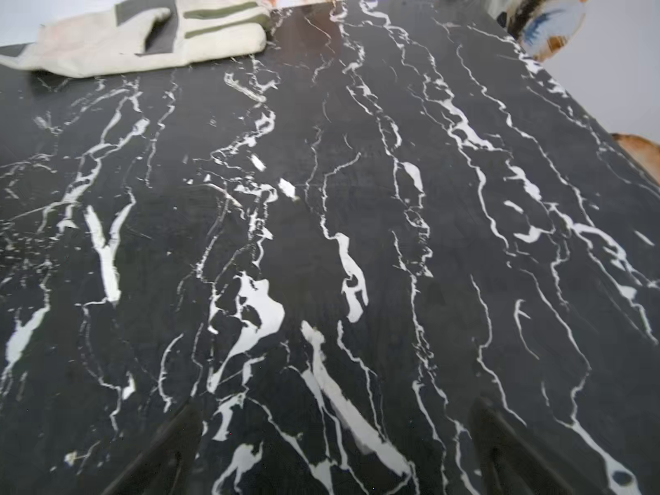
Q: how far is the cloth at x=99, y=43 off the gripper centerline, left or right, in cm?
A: left 23.5
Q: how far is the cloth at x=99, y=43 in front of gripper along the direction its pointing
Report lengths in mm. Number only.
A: 262
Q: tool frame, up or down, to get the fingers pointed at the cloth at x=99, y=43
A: up
